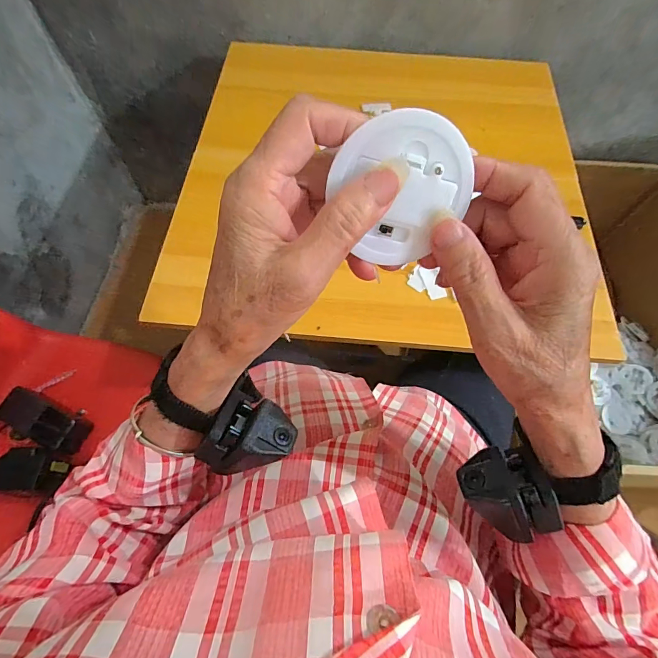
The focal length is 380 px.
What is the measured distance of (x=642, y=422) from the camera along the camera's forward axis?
2.719ft

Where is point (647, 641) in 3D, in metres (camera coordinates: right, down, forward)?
(0.184, 0.180, 0.218)

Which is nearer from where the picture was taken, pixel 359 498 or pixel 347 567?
pixel 347 567

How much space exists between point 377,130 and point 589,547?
0.252 m

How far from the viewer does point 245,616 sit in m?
0.161

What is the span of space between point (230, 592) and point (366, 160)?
7.93 inches

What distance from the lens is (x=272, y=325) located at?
171 mm

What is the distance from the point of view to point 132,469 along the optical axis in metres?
0.241

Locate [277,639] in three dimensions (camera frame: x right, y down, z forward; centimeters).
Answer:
(-2.0, 12.3, 14.9)

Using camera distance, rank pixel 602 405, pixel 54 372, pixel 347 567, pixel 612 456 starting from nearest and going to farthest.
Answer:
pixel 347 567 → pixel 612 456 → pixel 54 372 → pixel 602 405

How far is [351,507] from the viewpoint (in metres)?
0.222

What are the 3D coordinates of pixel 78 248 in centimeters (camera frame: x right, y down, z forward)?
(-63.2, -20.3, 95.4)

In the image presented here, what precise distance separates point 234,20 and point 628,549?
3.095 ft

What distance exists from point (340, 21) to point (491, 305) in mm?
782

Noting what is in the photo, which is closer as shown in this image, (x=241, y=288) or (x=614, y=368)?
(x=241, y=288)

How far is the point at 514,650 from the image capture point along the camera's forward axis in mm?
175

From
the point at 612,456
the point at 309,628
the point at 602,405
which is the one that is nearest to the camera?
the point at 309,628

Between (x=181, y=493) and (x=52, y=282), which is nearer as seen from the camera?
(x=181, y=493)

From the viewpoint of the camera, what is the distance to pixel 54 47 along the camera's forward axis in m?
0.792

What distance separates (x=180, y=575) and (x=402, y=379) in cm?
41.0

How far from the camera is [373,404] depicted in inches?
13.03

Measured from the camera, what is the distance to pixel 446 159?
166 millimetres

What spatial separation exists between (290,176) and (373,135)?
0.126ft
